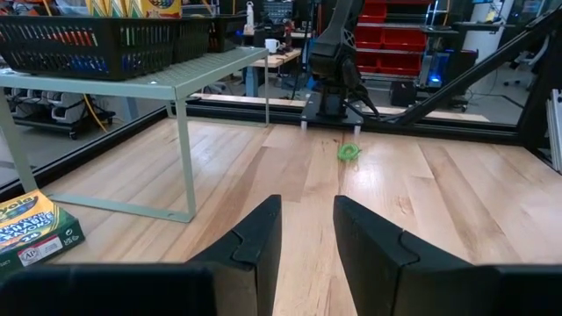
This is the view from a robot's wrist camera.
Left or right: where is the black basket seen at column 108, row 48 relative to the jaws?
A: left B: right
A: left
depth from camera for the box seen at column 41, row 233
A: 129 mm B: 267 mm
B: 267 mm
Which way to the box seen at column 41, row 233 from the tool tip, left or right?
A: right B: left
B: left
